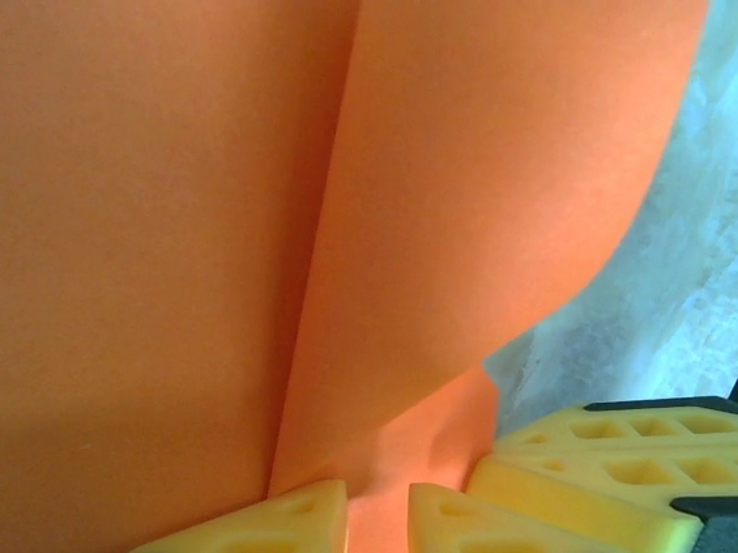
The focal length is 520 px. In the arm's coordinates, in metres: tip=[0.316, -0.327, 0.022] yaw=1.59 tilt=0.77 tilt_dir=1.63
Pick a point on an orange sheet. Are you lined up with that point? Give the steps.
Orange sheet: at (161, 262)
Where the gripper would land, going straight down: (359, 491)
Error right in the picture: about -0.028 m
Error up in the picture: about 0.051 m
Picture right, in the arm's axes = (cos(yaw), sin(yaw)) = (cos(1.59), sin(1.59)) = (-0.019, 1.000)
Picture up, in the arm's axes = (-sin(yaw), cos(yaw)) = (-1.000, -0.019)
Move = error right * picture right + error up * picture up = -0.028 * (-0.019, 1.000) + 0.051 * (-1.000, -0.019) = (-0.050, -0.029) m
New position = tip + move = (0.316, -0.327) + (-0.050, -0.029) = (0.266, -0.356) m
Length of the move = sqrt((-0.050)^2 + (-0.029)^2) = 0.058 m
Lined up (within 0.02 m)? 0.058 >= 0.02, so no
